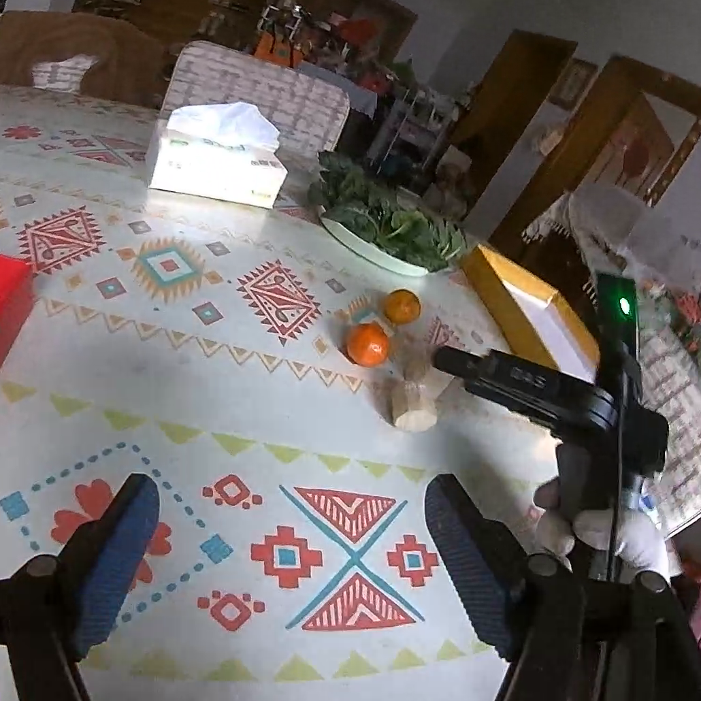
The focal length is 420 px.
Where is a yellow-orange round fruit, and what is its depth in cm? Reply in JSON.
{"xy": [369, 342], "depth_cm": 30.0}
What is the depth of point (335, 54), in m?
2.334
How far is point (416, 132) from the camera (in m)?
3.340
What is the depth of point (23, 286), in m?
0.193
